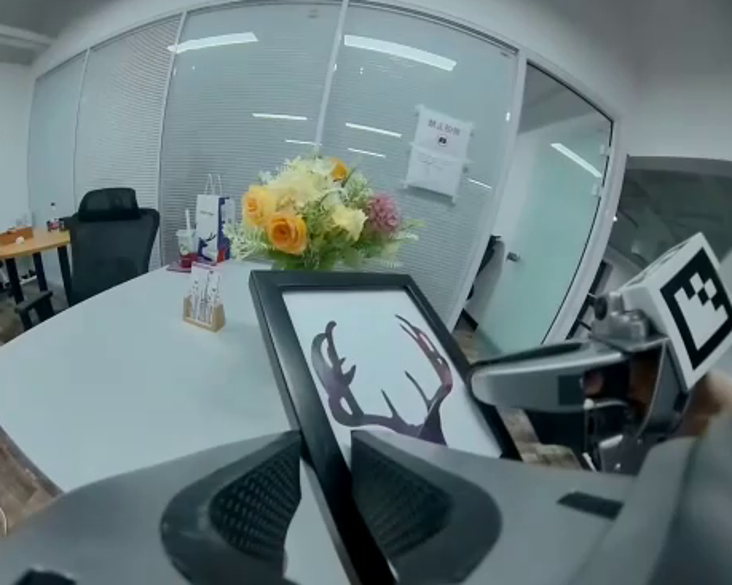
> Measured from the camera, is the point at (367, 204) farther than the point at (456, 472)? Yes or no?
yes
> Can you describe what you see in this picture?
I see an office with a white table holding flowers and a small card holder, while a gripper holds a black-framed picture of antlers in front of me, with an office chair and glass partitions behind.
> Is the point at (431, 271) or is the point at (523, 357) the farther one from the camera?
the point at (431, 271)
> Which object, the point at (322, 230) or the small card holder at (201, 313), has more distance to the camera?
the small card holder at (201, 313)
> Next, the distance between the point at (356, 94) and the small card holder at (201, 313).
140.7cm
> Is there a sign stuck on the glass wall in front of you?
Yes, a white paper sign.
